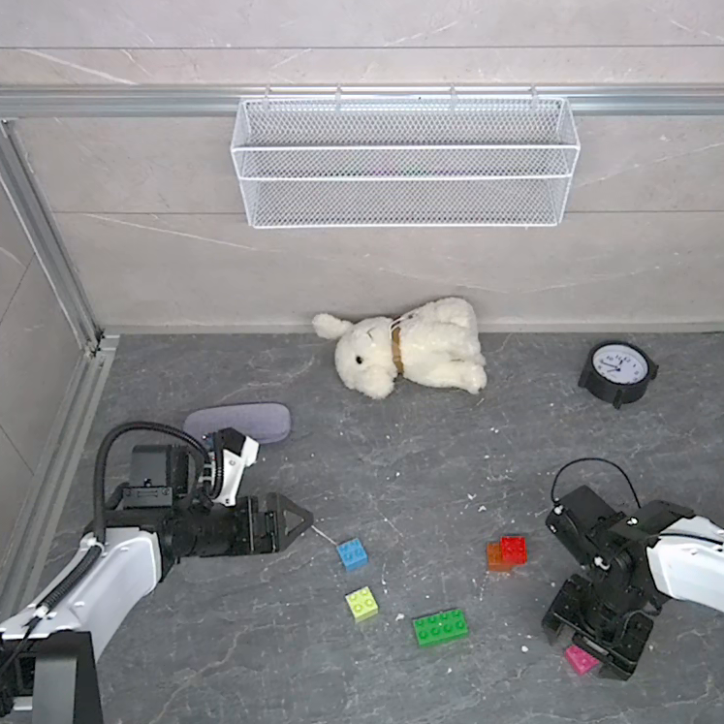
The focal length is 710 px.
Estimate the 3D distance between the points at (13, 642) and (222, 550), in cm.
33.1
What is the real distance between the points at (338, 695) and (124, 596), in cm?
37.0
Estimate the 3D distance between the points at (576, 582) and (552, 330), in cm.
54.5
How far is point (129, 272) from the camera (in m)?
1.165
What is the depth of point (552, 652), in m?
0.881
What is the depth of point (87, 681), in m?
0.458
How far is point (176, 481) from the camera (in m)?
0.743
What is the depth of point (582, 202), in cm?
106.0
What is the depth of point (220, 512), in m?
0.790
